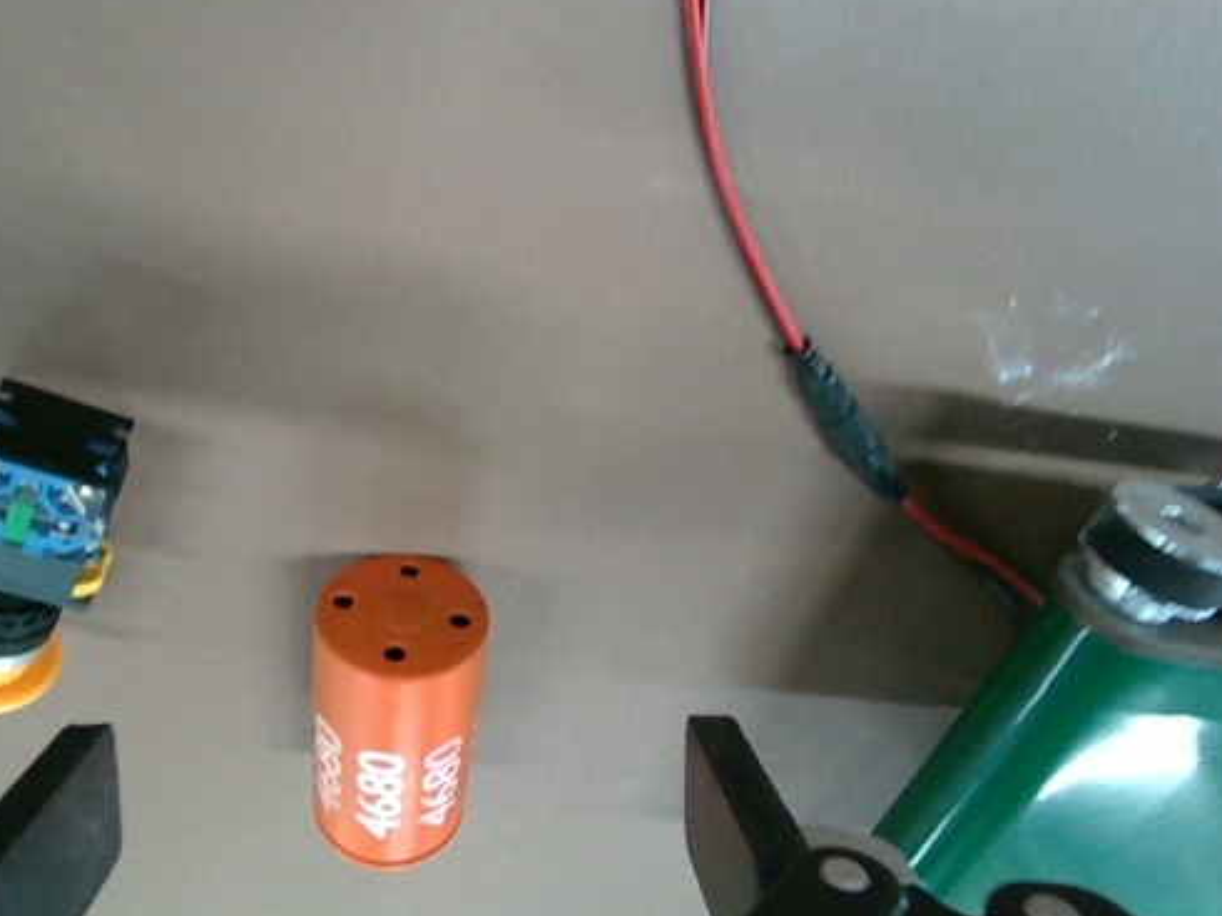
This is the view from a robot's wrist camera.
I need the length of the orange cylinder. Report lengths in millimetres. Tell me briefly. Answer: I'd put the orange cylinder at 88 mm.
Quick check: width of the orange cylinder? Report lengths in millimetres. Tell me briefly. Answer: The orange cylinder: about 41 mm.
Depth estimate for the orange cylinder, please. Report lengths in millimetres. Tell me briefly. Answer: Close to 246 mm.
